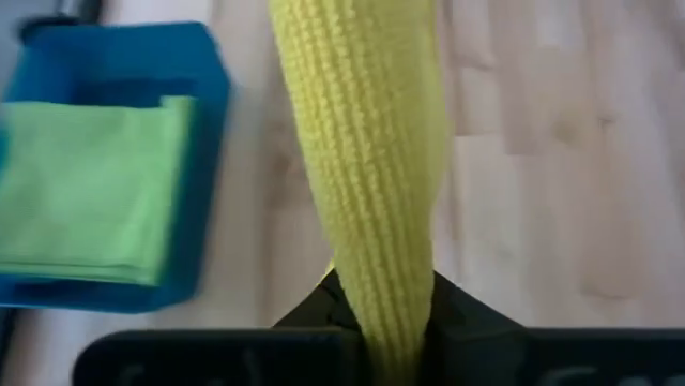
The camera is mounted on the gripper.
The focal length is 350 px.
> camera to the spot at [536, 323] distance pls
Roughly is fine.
It's roughly 11 inches from the lens.
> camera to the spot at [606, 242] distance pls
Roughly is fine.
It's roughly 11 inches from the lens.
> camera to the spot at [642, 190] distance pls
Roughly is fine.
It's roughly 11 inches from the lens.
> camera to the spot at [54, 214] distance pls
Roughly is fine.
It's roughly 11 inches from the lens.
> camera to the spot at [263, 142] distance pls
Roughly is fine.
It's roughly 13 inches from the lens.
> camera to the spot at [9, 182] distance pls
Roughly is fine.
It's roughly 11 inches from the lens.
